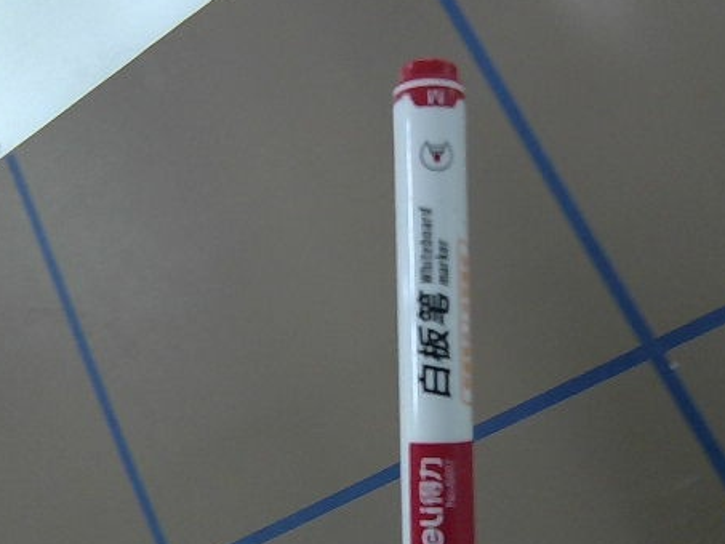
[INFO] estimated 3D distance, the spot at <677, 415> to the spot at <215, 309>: 13 inches
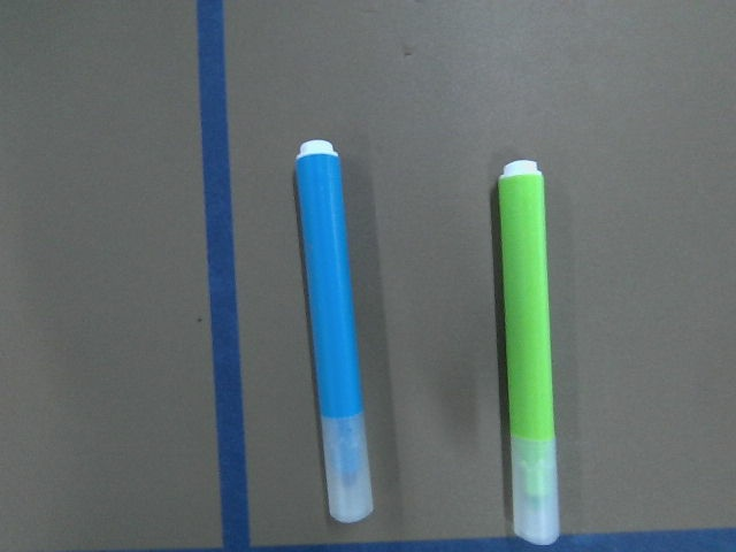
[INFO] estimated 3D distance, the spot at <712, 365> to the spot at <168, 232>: 8 inches
